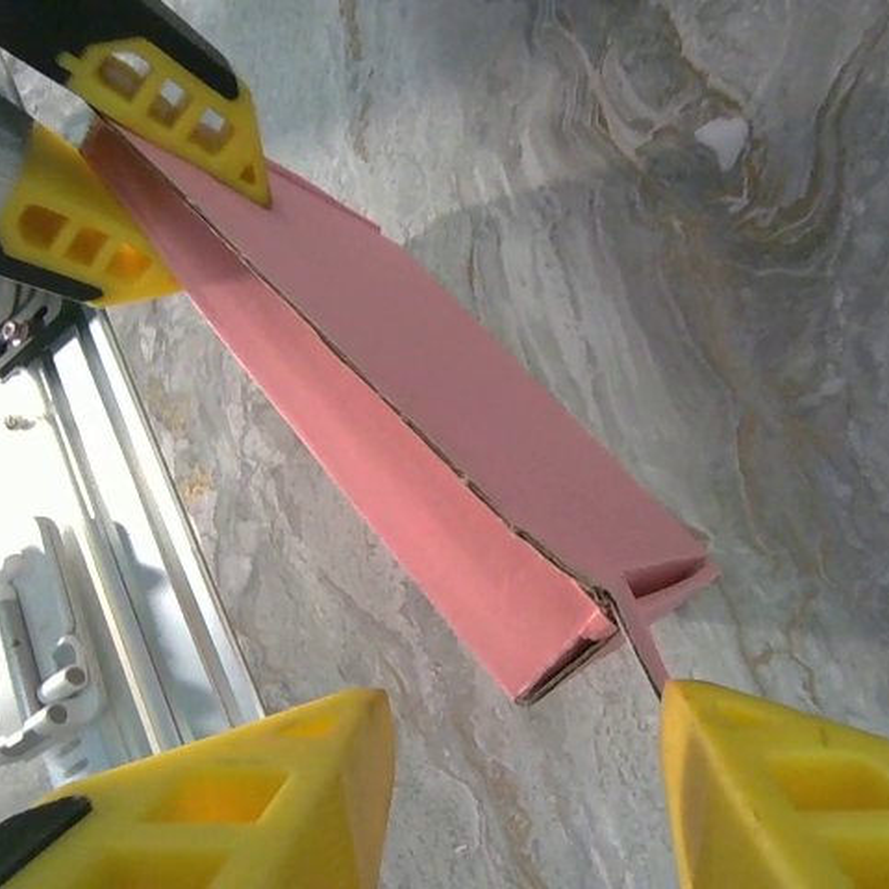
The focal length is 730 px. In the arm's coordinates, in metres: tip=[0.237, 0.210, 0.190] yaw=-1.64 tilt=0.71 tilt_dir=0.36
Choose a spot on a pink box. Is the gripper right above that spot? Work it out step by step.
Pink box: at (506, 510)
Where the gripper would land: (690, 631)
Offset right in the picture ≈ -0.010 m
Offset up in the picture ≈ 0.029 m
Picture right, in the arm's axes = (cos(yaw), sin(yaw)) = (cos(-1.64), sin(-1.64)) = (-0.069, -0.998)
Picture up, in the arm's axes = (-sin(yaw), cos(yaw)) = (0.998, -0.069)
Move = offset right · picture right + offset up · picture up = -0.010 · (-0.069, -0.998) + 0.029 · (0.998, -0.069) = (0.030, 0.008) m
New position = tip + move = (0.237, 0.210) + (0.030, 0.008) = (0.267, 0.218) m
Length of the move = √(0.030² + 0.008²) = 0.031 m
Lined up (within 0.02 m)? 0.031 ≥ 0.02, so no
